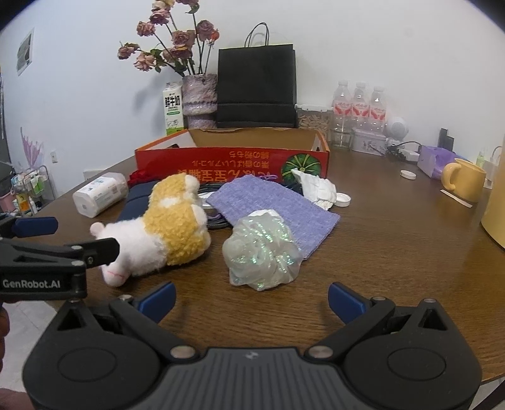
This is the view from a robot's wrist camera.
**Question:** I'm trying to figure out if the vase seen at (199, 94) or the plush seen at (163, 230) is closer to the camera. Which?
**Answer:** Should be the plush.

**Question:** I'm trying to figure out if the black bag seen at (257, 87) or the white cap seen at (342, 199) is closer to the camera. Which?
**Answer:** Should be the white cap.

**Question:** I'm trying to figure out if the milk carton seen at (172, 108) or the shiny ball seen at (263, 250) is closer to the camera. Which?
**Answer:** Should be the shiny ball.

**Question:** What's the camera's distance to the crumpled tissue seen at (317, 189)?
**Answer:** 31.0 centimeters or so.

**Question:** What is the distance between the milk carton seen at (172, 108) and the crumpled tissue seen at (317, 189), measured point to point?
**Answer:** It's about 71.9 centimeters.

